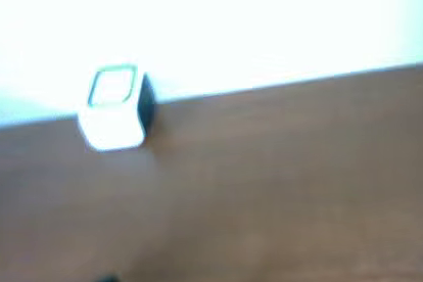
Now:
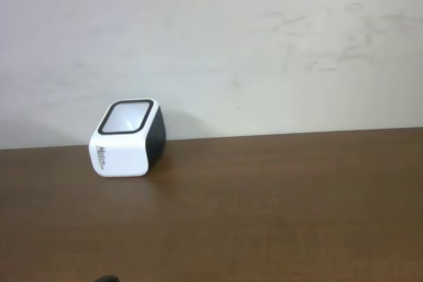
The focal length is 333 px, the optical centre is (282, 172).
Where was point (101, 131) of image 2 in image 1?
[89, 103]
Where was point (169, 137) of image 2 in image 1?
[160, 101]
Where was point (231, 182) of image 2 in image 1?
[226, 144]
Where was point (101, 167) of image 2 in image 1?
[96, 141]
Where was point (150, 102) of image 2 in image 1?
[134, 69]
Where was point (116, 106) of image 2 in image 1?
[101, 75]
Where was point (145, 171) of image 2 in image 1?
[141, 141]
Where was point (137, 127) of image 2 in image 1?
[125, 96]
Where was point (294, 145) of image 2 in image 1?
[286, 98]
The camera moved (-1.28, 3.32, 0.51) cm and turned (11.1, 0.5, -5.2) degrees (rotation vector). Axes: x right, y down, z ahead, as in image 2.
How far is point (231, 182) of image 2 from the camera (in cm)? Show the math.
Same point in image 1: (226, 144)
Lens distortion: small
With the camera's turn undone = (226, 144) rotated by (-11.1, -0.5, 5.2) degrees = (223, 204)
Parallax in y = 204 - 182 = 22 px
Pixels from centre = 204 - 172 = 32 px
Depth = (focal length · move down - pixels from centre · move ahead) / parallax = (333 · 3.32 - 32 · 0.51) / 22 = (1105.56 - 16.32) / 22 = 1089.24 / 22 = 49.5 cm
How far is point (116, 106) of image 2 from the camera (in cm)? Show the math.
Same point in image 1: (101, 75)
Lens distortion: small
With the camera's turn undone = (101, 75) rotated by (-11.1, -0.5, 5.2) degrees = (111, 126)
Parallax in y = 126 - 106 = 20 px
Pixels from centre = 126 - 172 = -46 px
Depth = (focal length · move down - pixels from centre · move ahead) / parallax = (333 · 3.32 - (-46) · 0.51) / 20 = (1105.56 - (-23.46)) / 20 = 1129.02 / 20 = 56.5 cm
